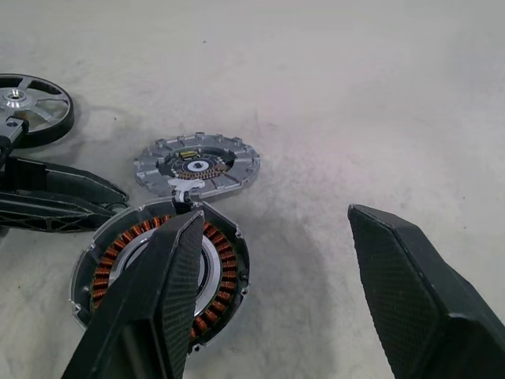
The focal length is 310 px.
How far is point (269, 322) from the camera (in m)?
0.17
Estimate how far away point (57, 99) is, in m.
0.29
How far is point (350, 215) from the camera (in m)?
0.10
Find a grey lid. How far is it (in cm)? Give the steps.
Pixel: (222, 161)
Edge pixels: (137, 176), (259, 155)
Size in pixels = √((259 - 137)² + (176 - 155)²) = 124 px
Real size ≈ 8.9 cm
Depth = focal length × real size / size in pixels = 310 × 8.9 / 124 = 22.2 cm
